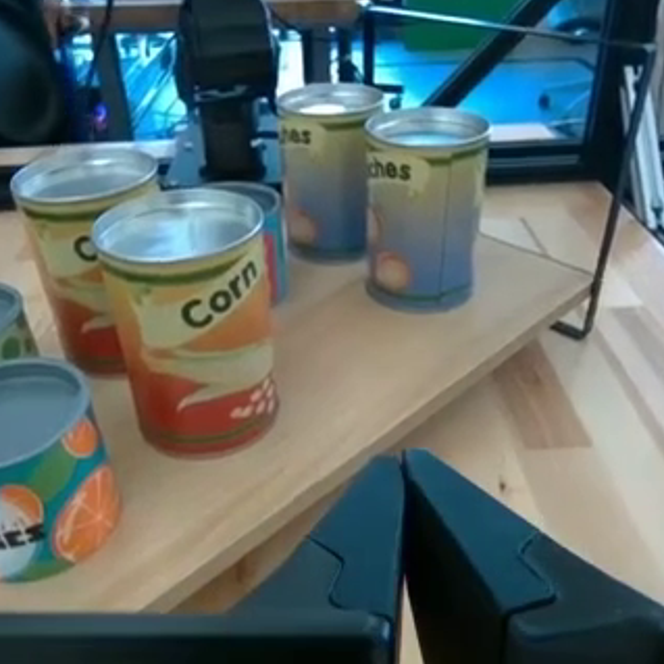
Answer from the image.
<question>Find the depth of the corn can. Give it in metres. Just the number.</question>
<answer>0.26</answer>
<question>What is the longest measurement of the corn can, in metres? Just the number.</question>
<answer>0.11</answer>
<question>What's the grasp width for the corn can, in metres? Just the number.</question>
<answer>0.06</answer>
